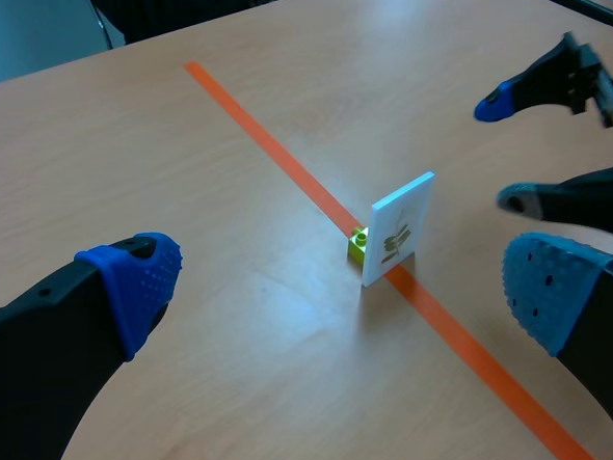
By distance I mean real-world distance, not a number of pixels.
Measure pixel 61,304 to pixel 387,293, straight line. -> 286 millimeters
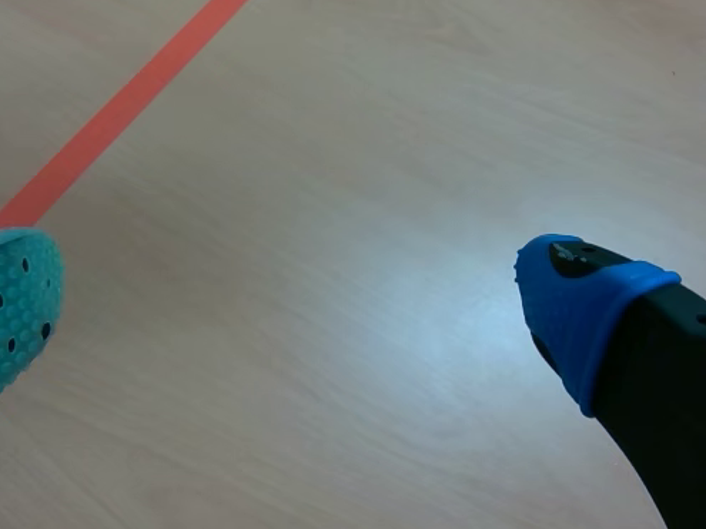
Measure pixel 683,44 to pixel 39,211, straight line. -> 458 millimeters
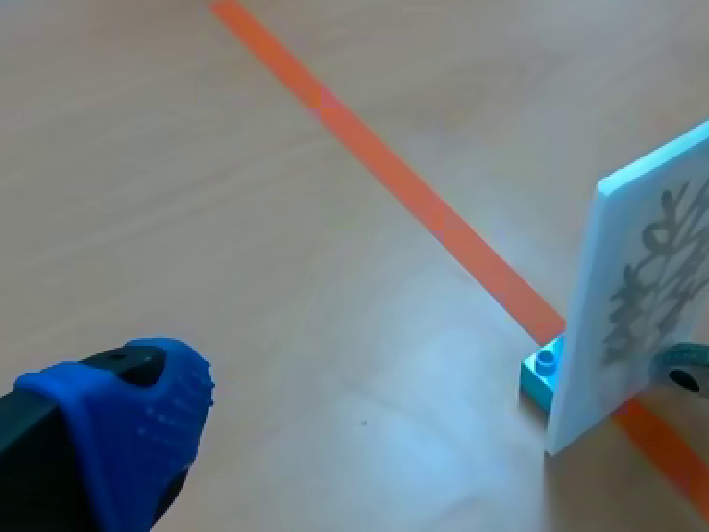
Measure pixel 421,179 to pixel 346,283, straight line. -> 82 millimeters
